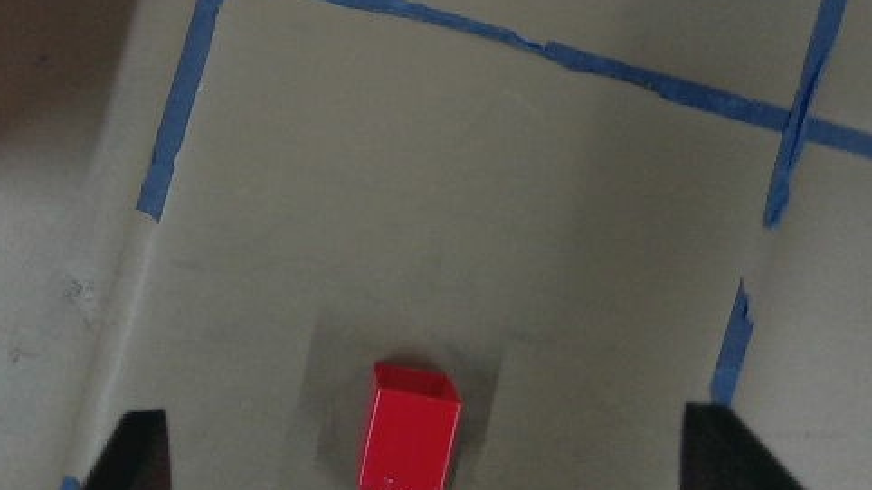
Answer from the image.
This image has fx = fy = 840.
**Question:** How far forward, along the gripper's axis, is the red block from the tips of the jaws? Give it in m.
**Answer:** 0.130

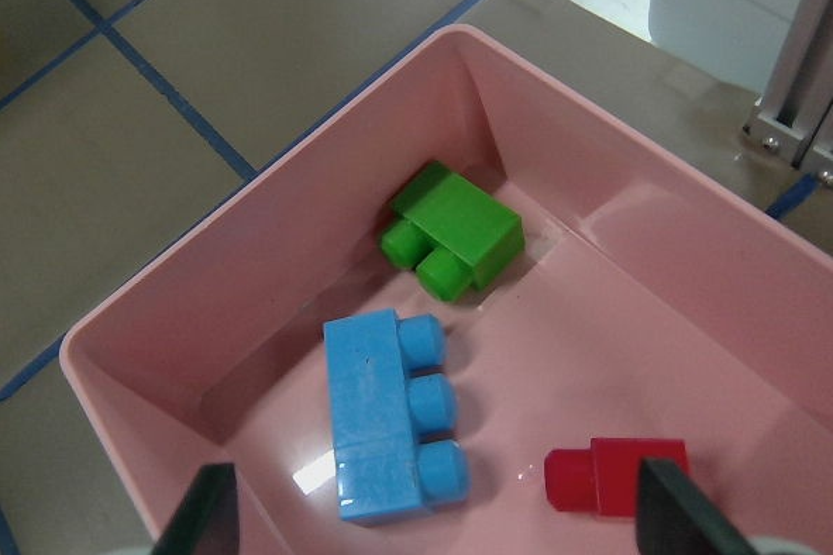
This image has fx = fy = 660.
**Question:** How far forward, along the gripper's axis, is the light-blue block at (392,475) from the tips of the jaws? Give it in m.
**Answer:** 0.128

